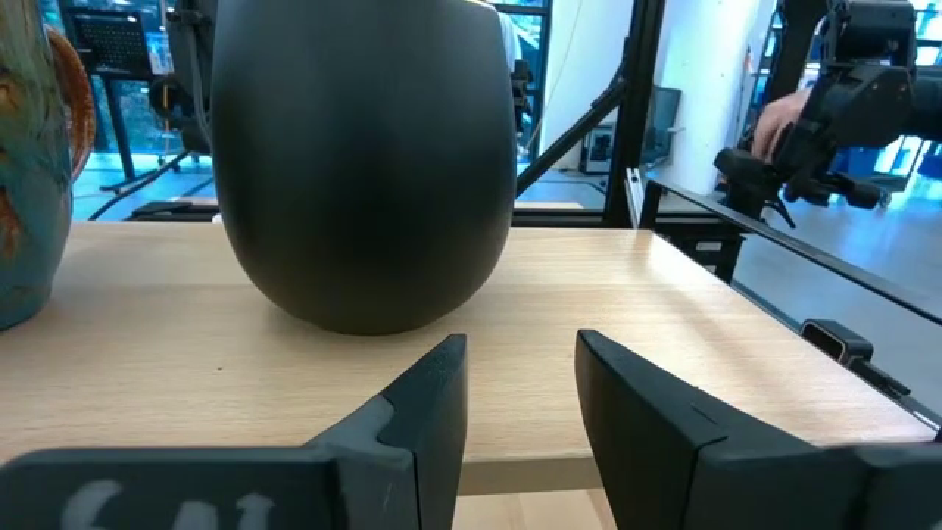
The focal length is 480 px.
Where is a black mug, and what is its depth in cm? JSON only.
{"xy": [365, 162], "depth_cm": 13.6}
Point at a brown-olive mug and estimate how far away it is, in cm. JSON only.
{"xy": [27, 162], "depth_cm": 15.1}
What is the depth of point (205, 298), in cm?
19.9
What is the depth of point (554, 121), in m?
4.035
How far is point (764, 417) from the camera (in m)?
0.146
